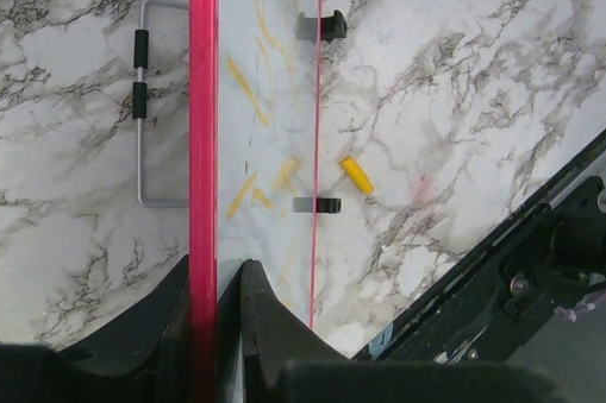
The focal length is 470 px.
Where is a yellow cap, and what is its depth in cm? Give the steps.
Location: (348, 163)
Edges: (343, 158), (372, 192)
Apparent size = sqrt((372 - 343)**2 + (192 - 158)**2) = 45 px
Real size ~ 4.3 cm
Depth = focal length * real size / apparent size = 470 * 4.3 / 45 = 44.9 cm
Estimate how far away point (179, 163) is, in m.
0.362
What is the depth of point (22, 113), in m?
0.315
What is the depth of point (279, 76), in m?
0.199
